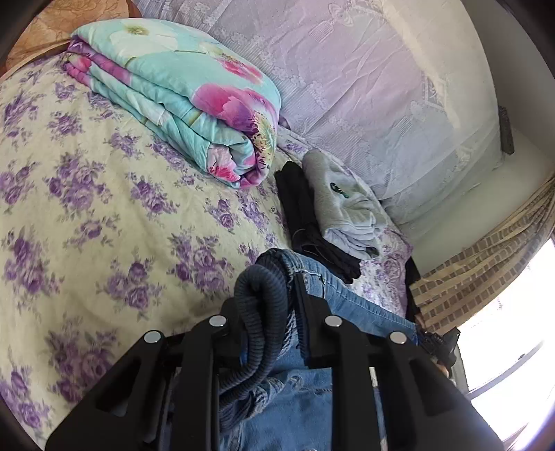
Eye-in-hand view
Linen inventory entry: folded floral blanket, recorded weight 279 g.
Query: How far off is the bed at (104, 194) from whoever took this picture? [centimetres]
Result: 15.3 cm.
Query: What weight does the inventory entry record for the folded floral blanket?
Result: 279 g
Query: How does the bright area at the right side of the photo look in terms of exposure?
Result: Overexposed, washed out to white
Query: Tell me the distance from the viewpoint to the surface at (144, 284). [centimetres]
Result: 15.0 cm.
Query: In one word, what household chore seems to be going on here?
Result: Laundry
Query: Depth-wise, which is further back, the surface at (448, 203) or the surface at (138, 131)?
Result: The surface at (448, 203).
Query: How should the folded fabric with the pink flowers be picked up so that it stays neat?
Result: Support it from underneath and keep it level so the folds don't come undone.
